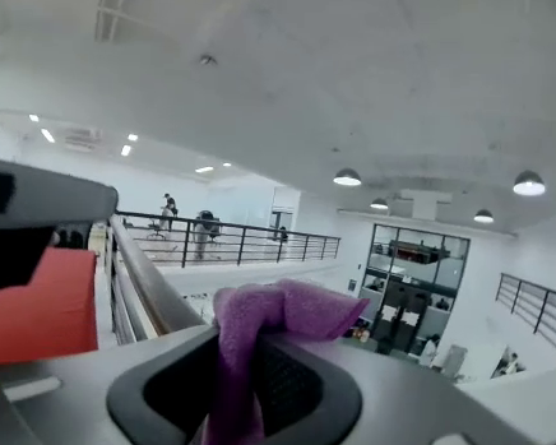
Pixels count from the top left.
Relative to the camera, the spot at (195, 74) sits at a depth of 189.9 centimeters.
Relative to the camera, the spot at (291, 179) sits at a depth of 479.8 centimeters.
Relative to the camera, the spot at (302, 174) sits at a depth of 501.4 centimeters.
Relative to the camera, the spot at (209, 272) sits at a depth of 307.2 centimeters.
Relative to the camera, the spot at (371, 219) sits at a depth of 706.5 centimeters.
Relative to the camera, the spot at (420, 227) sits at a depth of 620.0 centimeters.
